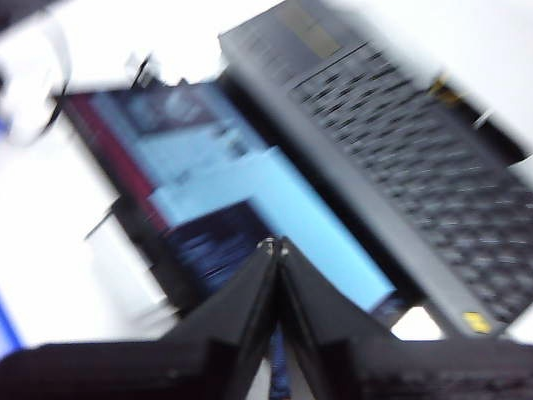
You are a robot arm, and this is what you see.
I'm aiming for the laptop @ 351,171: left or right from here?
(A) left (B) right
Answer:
B
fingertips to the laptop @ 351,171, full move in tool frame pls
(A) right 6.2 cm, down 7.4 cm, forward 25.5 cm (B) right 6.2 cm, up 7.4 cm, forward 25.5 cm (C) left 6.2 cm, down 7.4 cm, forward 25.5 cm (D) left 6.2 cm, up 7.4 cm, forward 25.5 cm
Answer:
A
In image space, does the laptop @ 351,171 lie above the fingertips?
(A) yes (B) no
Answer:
A
